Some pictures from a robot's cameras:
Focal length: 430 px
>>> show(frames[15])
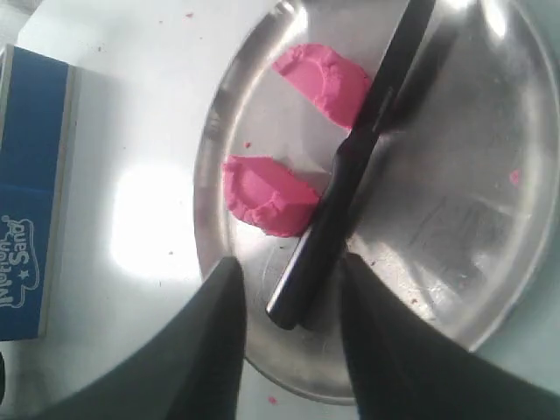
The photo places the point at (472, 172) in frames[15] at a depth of twenty-one centimetres.
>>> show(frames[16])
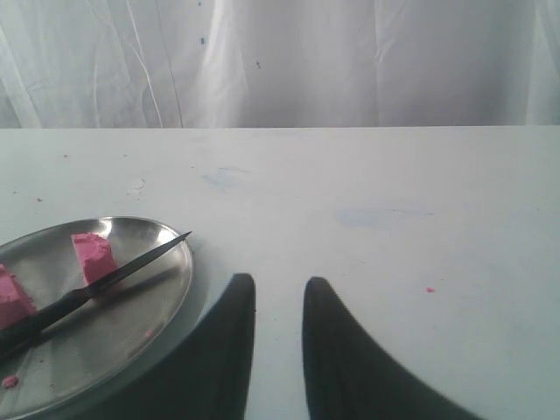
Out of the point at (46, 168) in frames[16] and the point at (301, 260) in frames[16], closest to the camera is the point at (301, 260) in frames[16].
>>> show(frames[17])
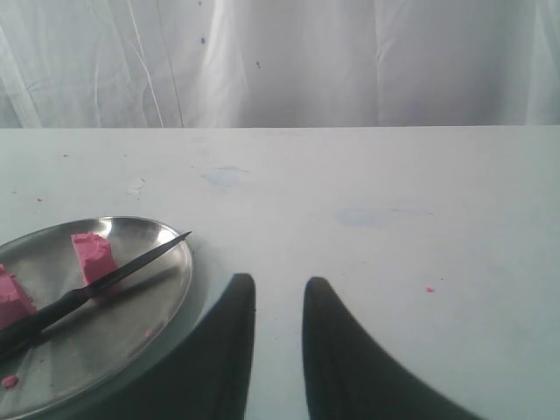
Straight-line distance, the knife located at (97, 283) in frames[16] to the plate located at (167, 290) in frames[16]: six centimetres.
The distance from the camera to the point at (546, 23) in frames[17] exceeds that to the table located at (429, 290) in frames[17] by twenty-three centimetres.
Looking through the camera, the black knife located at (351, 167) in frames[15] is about twenty-four centimetres away.
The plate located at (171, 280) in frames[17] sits forty-one centimetres from the camera.
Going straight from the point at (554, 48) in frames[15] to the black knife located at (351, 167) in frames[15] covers eleven centimetres.
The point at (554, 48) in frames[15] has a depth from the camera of twenty centimetres.
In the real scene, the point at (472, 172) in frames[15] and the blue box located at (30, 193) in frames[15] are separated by fifty-six centimetres, point to point.
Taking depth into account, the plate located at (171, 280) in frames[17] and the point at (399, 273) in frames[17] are twenty-one centimetres apart.
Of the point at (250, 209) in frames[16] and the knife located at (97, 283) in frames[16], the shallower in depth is the knife located at (97, 283) in frames[16].
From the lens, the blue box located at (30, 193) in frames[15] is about fifty-eight centimetres away.
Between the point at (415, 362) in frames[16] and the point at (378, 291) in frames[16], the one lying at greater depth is the point at (378, 291) in frames[16].
